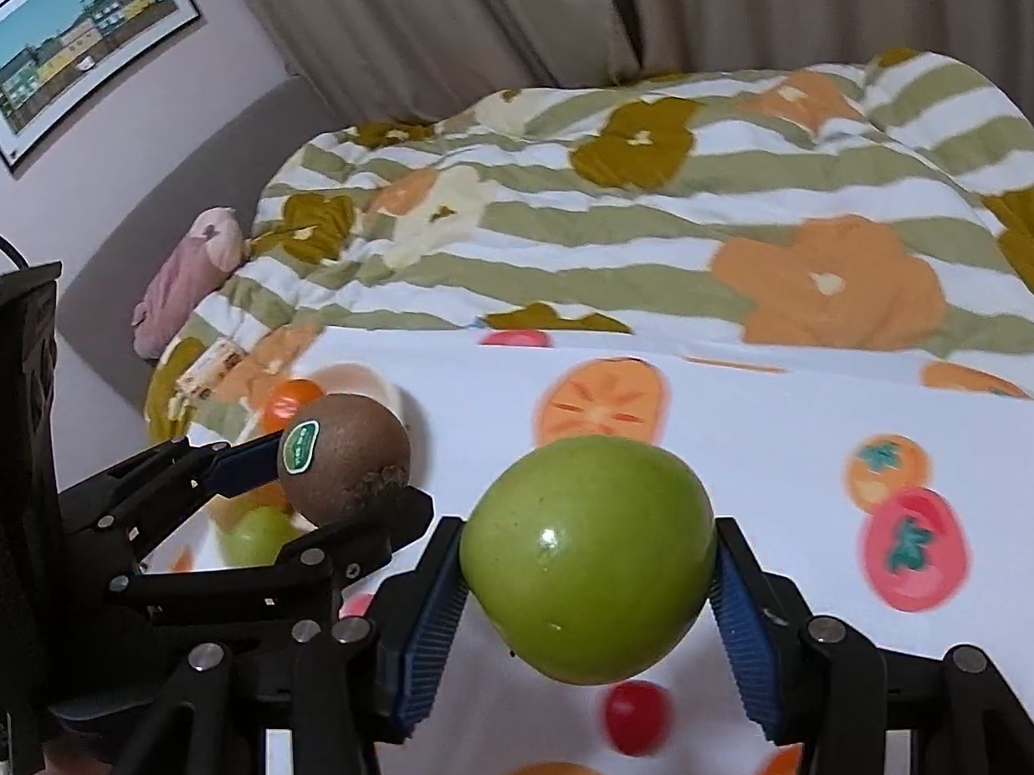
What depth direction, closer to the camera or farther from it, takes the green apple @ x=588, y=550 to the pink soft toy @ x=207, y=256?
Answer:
farther
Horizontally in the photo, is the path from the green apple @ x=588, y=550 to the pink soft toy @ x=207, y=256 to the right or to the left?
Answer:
left
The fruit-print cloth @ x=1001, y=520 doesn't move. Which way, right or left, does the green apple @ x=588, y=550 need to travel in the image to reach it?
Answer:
right
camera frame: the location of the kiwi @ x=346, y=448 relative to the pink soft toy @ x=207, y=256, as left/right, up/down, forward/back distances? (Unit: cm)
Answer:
76.7 cm to the right, 33.6 cm down and 74.2 cm back
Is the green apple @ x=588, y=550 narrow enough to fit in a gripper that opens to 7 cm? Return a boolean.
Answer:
true
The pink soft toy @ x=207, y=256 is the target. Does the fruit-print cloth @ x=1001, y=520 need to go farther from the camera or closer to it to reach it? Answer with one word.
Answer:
farther
